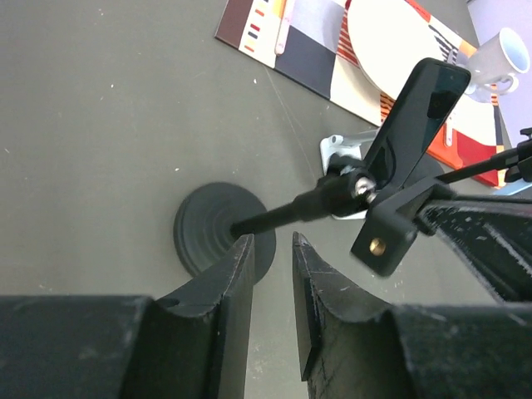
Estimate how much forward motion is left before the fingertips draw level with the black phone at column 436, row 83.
20.1 cm

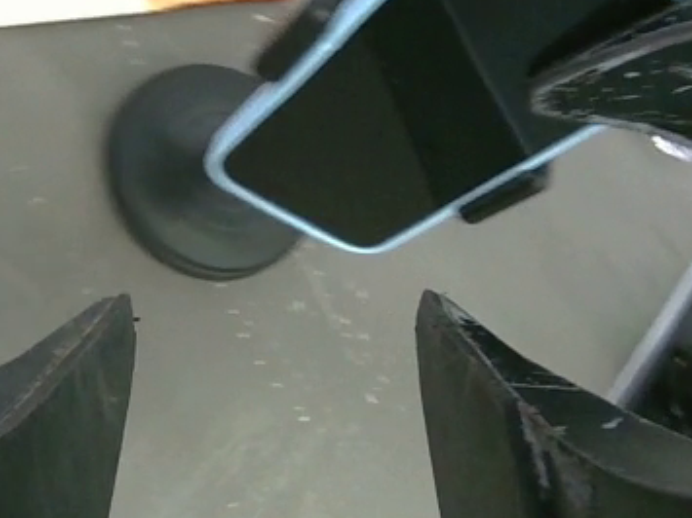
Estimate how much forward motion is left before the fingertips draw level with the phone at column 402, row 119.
9.1 cm

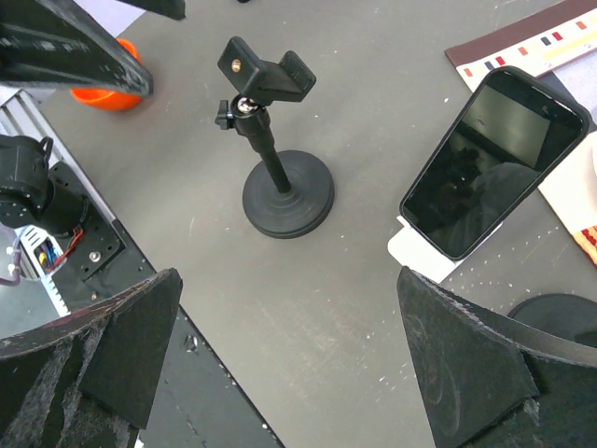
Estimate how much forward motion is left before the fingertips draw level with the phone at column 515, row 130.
13.1 cm

